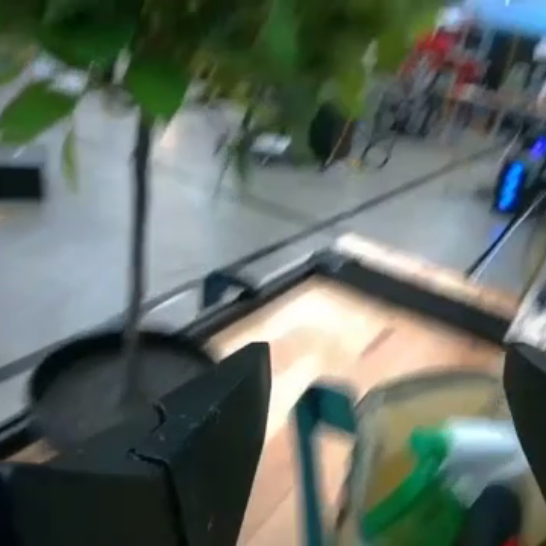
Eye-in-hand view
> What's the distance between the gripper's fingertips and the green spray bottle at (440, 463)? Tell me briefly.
13.3 centimetres away.
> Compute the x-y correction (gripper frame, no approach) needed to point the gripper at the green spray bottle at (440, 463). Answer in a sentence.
It's 3.2 centimetres to the right and 9.9 centimetres down in the gripper's frame.
